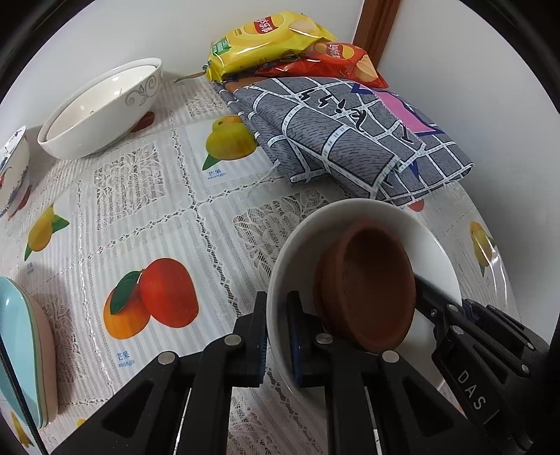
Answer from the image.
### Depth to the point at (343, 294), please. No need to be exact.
88 millimeters

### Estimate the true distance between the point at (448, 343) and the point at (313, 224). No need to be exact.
90 millimeters

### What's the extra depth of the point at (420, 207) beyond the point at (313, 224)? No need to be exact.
92 millimeters

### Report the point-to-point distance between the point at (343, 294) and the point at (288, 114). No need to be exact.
138 millimeters

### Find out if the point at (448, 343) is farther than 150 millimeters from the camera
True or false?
false

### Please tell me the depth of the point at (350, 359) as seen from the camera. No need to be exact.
65 millimeters

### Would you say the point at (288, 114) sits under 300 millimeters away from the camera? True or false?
true

